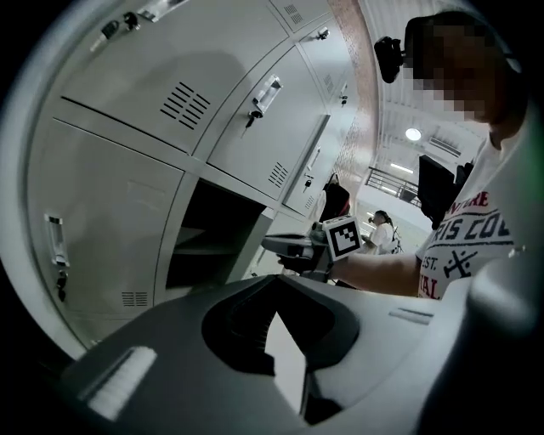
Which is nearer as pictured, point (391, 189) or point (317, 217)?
point (317, 217)

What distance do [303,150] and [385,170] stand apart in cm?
644.5

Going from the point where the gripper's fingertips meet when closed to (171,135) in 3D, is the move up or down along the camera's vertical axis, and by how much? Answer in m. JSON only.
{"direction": "up", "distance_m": 0.188}

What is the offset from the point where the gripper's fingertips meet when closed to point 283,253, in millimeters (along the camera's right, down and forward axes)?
(12, 18, 127)

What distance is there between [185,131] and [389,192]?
597.7 cm

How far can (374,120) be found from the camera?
105.47 inches

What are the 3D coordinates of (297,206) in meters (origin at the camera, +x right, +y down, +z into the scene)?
(0.104, -0.039, 0.541)

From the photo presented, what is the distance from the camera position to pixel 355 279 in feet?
0.728

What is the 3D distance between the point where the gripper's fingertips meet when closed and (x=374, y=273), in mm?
228

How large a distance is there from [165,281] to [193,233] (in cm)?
20.6

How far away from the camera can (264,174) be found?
0.348 metres

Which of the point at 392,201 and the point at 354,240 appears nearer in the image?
the point at 354,240

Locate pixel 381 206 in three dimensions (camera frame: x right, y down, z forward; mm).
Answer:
(4010, -334, 3910)

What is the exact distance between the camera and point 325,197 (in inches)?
48.31

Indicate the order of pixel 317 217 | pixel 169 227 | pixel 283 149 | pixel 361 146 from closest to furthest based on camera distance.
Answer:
pixel 169 227
pixel 283 149
pixel 317 217
pixel 361 146

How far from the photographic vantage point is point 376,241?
131.1cm

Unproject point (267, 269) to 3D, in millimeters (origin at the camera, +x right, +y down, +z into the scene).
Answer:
(-27, 269, 609)

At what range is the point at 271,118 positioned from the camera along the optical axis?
0.277 metres

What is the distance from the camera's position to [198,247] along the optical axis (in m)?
0.371

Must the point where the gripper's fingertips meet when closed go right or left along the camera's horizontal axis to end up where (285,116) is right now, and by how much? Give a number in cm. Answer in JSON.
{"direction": "right", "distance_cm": 2.6}

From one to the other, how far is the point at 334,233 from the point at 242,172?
24.0 centimetres

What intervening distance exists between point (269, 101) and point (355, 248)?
1.222 ft

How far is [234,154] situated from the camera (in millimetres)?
259

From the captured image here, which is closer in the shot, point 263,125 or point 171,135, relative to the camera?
point 171,135

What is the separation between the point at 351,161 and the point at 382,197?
3.063 m

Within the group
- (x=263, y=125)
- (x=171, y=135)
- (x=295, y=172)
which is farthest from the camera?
(x=295, y=172)

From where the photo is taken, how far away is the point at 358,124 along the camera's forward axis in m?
1.848
